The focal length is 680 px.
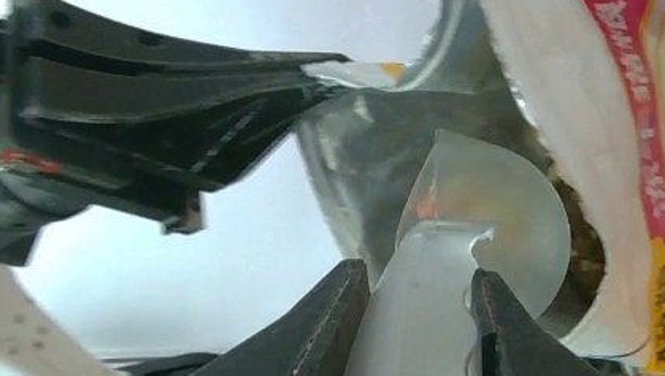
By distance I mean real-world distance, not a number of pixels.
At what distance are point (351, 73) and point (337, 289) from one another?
0.17 meters

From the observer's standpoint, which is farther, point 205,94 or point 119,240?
point 119,240

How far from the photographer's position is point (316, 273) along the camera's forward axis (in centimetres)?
88.4

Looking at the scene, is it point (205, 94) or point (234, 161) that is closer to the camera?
point (205, 94)

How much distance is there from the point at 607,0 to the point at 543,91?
4.2 cm

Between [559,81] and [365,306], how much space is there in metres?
0.09

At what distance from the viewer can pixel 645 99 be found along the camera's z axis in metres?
0.20

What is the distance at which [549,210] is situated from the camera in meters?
0.18

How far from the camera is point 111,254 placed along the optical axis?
849 millimetres

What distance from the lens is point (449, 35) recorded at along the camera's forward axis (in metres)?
0.21

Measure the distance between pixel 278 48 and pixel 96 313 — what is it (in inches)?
17.18

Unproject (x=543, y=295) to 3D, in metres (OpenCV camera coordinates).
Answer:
(0.057, 0.029, 0.176)

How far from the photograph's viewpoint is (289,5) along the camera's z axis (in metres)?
0.67

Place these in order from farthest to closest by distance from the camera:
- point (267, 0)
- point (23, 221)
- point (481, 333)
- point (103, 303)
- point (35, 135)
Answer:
point (103, 303) → point (267, 0) → point (23, 221) → point (35, 135) → point (481, 333)

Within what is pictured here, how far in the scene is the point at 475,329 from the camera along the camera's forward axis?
116 mm

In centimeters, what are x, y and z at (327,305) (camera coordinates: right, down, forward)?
(0.0, 2.0, 11.7)

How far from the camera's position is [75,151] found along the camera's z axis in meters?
0.26

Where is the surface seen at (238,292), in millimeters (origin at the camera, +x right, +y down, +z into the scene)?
(-114, 133, 897)

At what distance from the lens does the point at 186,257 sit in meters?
0.86

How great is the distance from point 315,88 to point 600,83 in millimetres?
129

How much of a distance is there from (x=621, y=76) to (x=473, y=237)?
0.267 ft

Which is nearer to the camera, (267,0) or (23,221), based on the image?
(23,221)

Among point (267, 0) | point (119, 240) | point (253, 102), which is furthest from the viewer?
point (119, 240)
